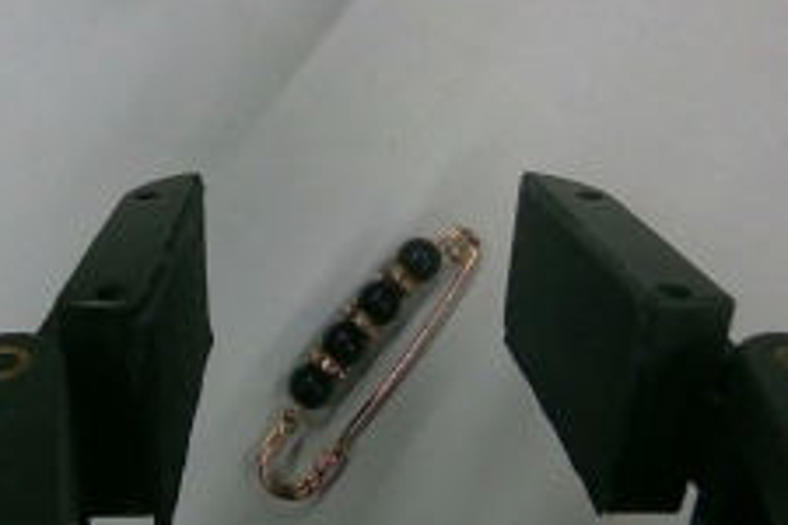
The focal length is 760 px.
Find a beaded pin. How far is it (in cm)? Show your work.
Location: (386, 295)
Endpoints: (267, 489), (454, 227)
Apparent size = sqrt((454 - 267)^2 + (489 - 227)^2) = 322 px
Real size ≈ 5.5 cm
Distance = focal length * real size / apparent size = 760 * 5.5 / 322 = 13.0 cm
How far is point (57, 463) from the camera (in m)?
0.061
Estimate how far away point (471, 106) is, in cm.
13.7
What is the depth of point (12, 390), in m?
0.069
